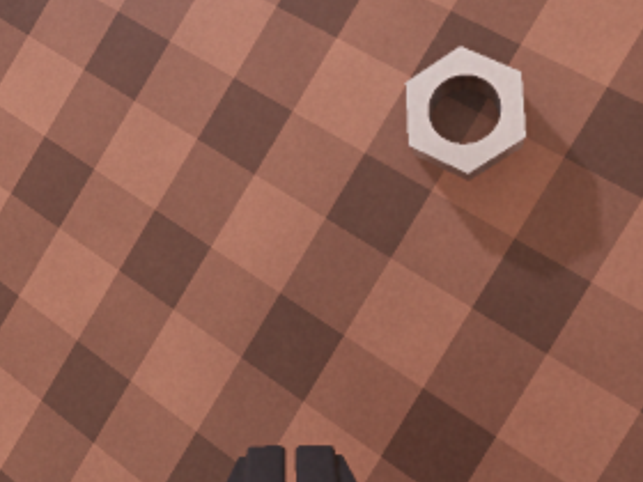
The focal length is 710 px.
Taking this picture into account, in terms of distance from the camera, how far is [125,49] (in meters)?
0.146

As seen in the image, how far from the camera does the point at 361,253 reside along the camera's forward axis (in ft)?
0.437

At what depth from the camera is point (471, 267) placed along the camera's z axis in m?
0.129

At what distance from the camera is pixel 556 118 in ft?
0.417

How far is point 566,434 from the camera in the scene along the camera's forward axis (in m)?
0.124

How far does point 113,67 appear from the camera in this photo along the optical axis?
146 millimetres

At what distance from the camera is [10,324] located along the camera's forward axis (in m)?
0.148

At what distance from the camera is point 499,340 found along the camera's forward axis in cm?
12.7

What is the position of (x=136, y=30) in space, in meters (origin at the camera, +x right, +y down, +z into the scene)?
(-0.039, -0.045, 0.146)

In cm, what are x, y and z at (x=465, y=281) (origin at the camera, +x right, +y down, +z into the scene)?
(2.6, 0.7, 12.9)
